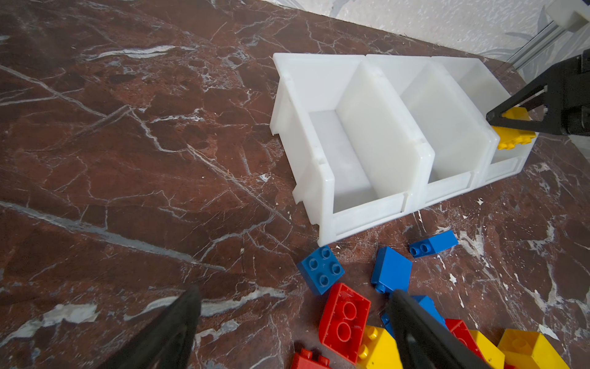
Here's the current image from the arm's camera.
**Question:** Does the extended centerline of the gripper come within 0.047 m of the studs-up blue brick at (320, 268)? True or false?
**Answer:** false

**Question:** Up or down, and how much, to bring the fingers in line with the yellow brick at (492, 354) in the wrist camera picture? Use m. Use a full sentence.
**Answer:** According to the wrist camera, the yellow brick at (492, 354) sits relative to the claw's center line at 0.147 m down.

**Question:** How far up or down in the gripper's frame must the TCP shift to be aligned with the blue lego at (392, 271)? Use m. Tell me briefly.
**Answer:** You'd move 0.086 m down.

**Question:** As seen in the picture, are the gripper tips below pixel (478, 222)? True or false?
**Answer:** True.

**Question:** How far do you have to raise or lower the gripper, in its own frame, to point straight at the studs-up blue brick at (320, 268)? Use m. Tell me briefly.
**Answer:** You'd move 0.066 m down.

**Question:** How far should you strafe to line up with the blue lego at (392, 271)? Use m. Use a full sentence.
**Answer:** In the left-right direction, the blue lego at (392, 271) is displaced from the claw by 0.104 m right.

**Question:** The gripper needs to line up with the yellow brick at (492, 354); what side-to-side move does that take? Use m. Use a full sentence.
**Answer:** The TCP must translate sideways to align with the yellow brick at (492, 354), by 0.199 m right.

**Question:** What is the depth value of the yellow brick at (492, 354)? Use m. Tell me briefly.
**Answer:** The yellow brick at (492, 354) sits 0.206 m from the camera.

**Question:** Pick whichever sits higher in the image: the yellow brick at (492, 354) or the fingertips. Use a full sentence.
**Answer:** In the image, the fingertips appear higher than the yellow brick at (492, 354).

